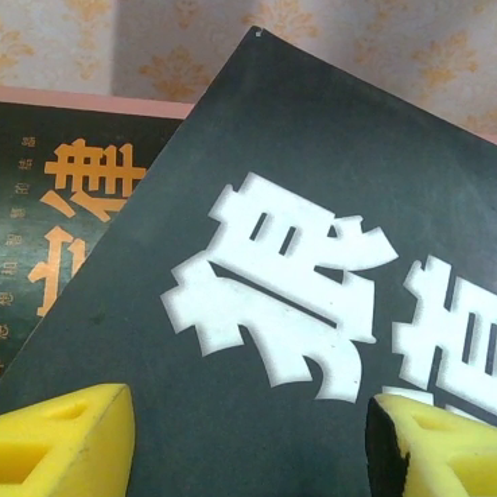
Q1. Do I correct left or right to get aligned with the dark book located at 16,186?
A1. left

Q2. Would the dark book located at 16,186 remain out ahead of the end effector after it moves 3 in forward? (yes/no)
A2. No.

